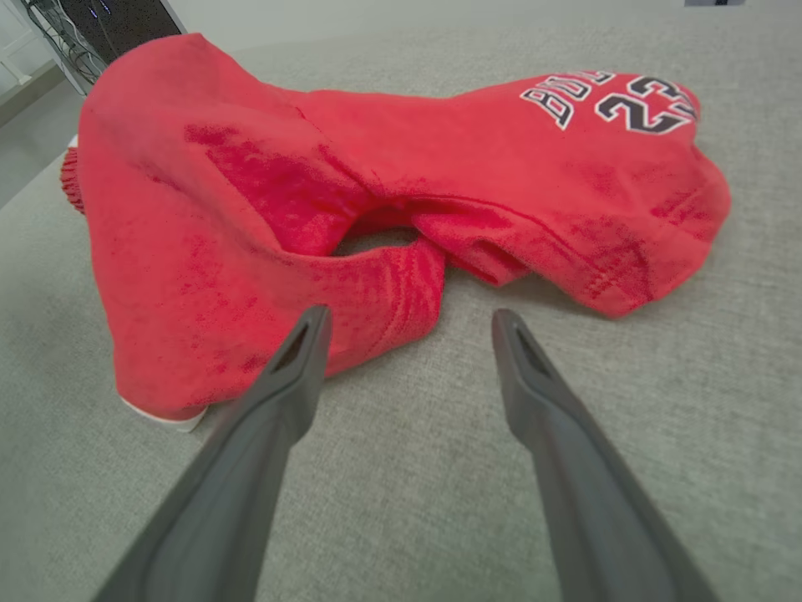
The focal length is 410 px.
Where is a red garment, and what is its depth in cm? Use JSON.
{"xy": [545, 174], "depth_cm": 13.6}
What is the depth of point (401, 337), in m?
0.147
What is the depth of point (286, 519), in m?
0.132
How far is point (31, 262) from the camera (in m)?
0.275
